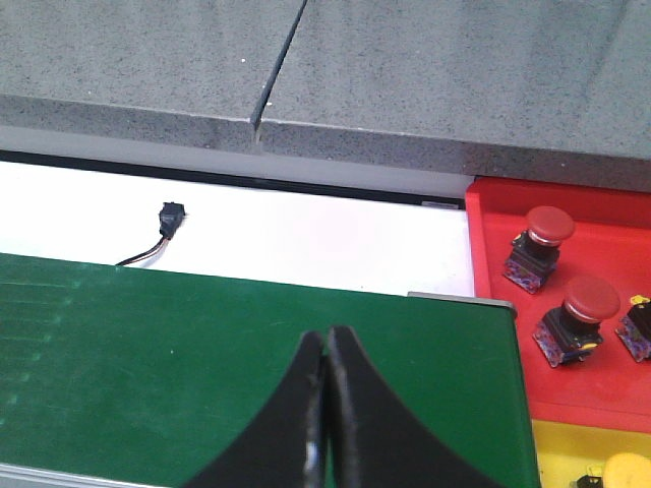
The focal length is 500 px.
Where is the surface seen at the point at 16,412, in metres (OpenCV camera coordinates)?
(-0.186, 0.107, 0.299)

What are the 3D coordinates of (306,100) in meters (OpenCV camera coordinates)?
(-0.022, -0.131, 0.489)

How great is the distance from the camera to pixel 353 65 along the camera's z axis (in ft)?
1.759

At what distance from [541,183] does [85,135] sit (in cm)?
45.9

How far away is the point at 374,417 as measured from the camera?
77mm

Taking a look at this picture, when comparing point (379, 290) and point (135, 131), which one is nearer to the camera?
point (379, 290)

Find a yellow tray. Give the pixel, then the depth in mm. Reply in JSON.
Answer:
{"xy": [570, 451], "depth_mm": 348}

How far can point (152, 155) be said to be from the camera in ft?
1.749

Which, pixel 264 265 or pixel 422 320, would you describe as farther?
pixel 264 265

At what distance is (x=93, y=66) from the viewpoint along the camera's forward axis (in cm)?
52.0

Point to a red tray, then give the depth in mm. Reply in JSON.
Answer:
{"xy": [600, 245], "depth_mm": 487}

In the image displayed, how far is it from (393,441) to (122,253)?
0.450 metres

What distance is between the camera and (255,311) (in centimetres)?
34.8

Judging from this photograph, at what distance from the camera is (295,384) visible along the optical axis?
8.8cm

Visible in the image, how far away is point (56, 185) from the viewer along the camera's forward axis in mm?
533

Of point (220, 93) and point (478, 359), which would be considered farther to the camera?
point (220, 93)

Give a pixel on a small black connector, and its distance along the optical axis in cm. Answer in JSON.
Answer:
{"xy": [171, 218], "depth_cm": 48.8}

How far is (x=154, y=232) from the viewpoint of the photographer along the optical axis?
492mm

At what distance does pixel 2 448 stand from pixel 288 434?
292 mm

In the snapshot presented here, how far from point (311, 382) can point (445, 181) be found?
43.9 centimetres
